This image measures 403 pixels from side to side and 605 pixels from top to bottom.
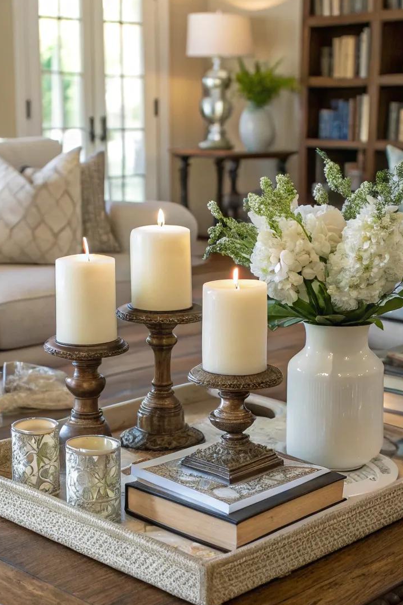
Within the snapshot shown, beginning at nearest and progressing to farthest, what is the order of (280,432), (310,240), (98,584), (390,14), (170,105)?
(98,584)
(310,240)
(280,432)
(390,14)
(170,105)

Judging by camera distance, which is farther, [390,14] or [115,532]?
[390,14]

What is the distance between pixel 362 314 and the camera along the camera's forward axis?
1.35m

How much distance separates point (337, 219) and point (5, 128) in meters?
4.63

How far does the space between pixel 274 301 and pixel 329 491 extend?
13.2 inches

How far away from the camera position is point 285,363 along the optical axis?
211 cm

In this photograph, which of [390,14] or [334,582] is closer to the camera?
[334,582]

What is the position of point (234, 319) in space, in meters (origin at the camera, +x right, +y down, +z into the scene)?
(0.04, 0.02, 1.19)

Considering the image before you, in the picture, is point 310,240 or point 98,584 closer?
point 98,584

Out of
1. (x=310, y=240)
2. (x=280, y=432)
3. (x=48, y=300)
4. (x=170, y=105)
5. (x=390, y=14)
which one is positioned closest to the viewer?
(x=310, y=240)

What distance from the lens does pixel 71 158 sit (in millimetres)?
3476

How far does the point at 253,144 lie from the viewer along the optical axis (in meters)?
6.00

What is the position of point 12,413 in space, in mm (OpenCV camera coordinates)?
(-367, 216, 1809)

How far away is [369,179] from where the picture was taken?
551 cm

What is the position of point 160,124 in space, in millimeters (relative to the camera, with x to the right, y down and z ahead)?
(-291, -1249, 6535)

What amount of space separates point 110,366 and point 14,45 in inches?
157

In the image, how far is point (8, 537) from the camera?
121cm

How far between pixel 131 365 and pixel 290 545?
1105 mm

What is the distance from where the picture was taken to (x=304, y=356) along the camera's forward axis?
4.60 feet

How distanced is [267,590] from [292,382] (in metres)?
0.41

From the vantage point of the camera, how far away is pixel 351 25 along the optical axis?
5.81 metres

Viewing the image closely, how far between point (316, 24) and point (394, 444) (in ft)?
15.0

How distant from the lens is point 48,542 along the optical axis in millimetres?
1193
